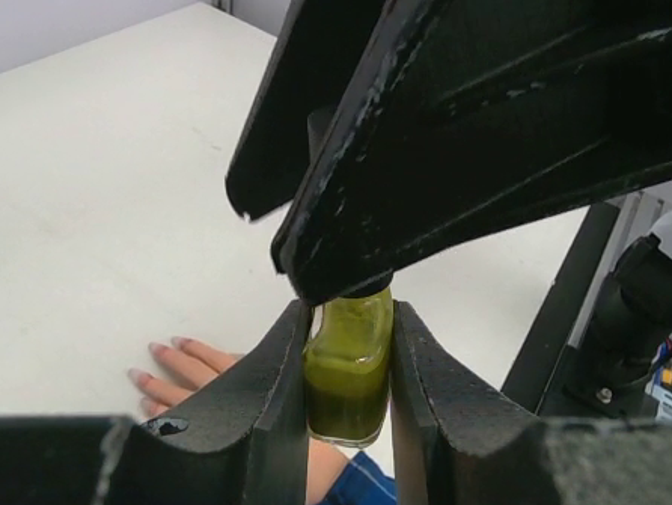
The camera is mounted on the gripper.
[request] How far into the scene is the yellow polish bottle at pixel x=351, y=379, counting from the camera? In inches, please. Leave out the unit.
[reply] 4.3
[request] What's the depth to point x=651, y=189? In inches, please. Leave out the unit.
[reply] 31.5
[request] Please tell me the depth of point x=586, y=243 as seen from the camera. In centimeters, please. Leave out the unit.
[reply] 71.0
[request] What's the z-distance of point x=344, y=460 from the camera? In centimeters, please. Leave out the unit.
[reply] 41.1
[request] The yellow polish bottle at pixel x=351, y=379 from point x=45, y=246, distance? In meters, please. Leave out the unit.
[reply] 0.532
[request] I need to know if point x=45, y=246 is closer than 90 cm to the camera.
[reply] yes
